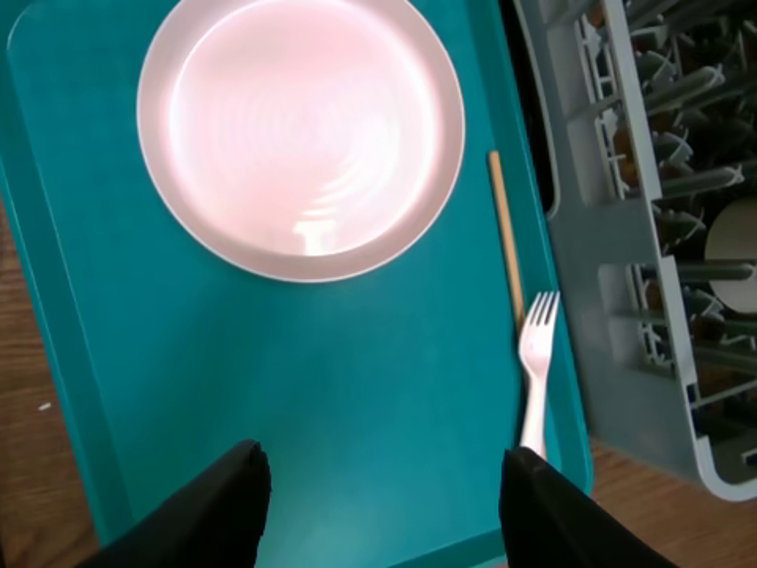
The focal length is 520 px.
Query: Would a 60 cm advance of the TCP along its approach vector fall short of the plate near [300, 134]?
Result: Nope
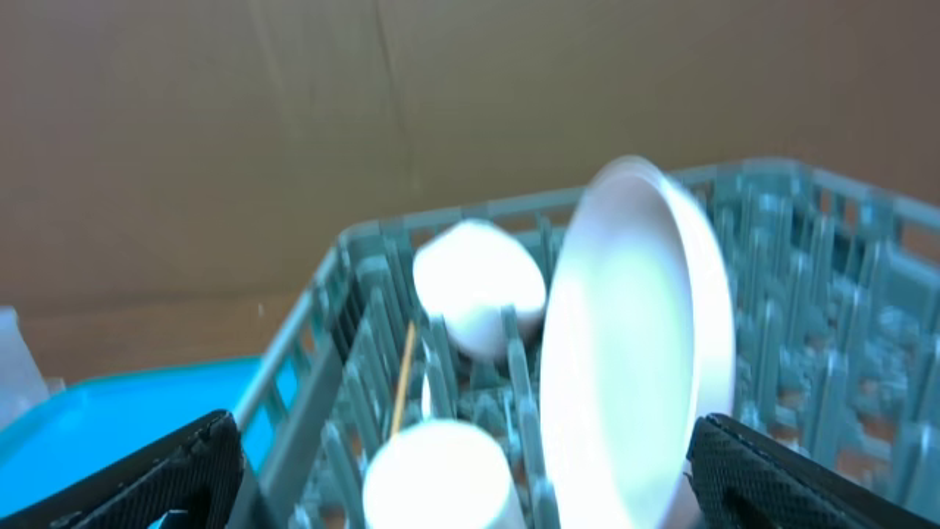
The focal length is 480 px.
Query: Would a 40 cm advance of the TCP along its approach vector fall short of the thin wooden stick near [400, 378]?
Result: Nope
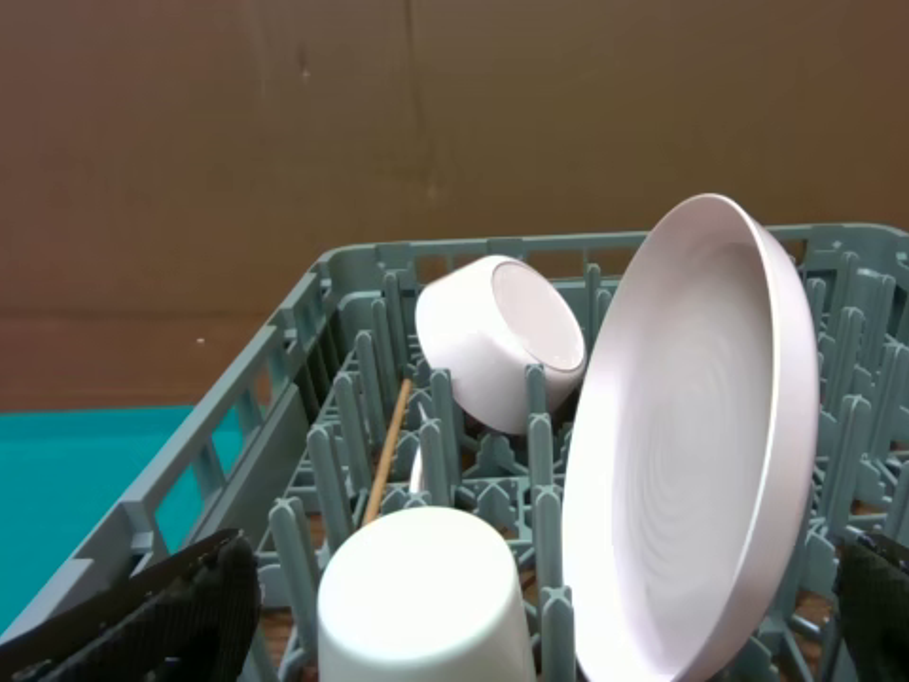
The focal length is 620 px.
Query: Would a 10 cm advance of the TCP along its approach vector fall short of the thin wooden stick near [379, 478]?
Result: Yep
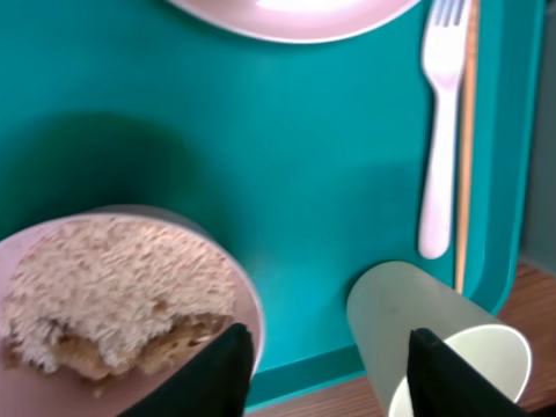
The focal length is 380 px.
Query: Would a 6 cm advance of the TCP along its approach vector fall short of the fork near [437, 139]?
Result: Yep
